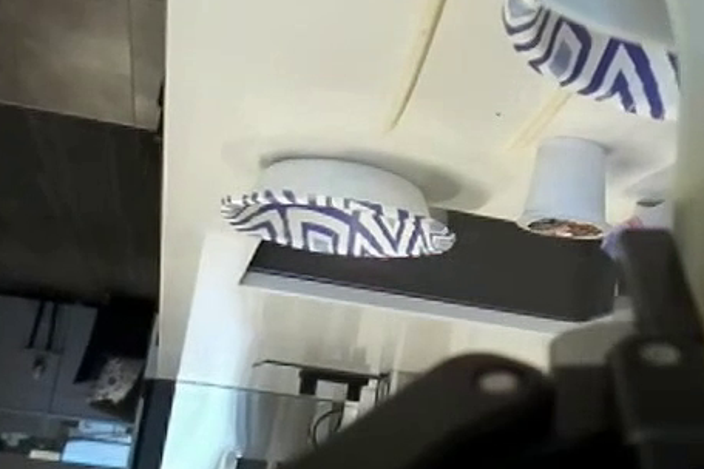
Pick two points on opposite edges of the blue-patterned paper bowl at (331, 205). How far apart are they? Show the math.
Physical size ≈ 12.3 cm
Edge pixels: (234, 195), (438, 219)
Size in the image = √((438 - 234)² + (219 - 195)²) = 205 px
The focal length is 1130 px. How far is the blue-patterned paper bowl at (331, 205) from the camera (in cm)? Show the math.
Distance from the camera = focal length · physical size / size in the image = 1130 · 12.3 / 205 = 67.8 cm
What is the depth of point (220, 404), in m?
3.592
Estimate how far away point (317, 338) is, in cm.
225.5
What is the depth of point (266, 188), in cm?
68.1
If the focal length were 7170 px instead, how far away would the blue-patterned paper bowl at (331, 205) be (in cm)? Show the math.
Distance from the camera = focal length · physical size / size in the image = 7170 · 12.3 / 205 = 430.2 cm
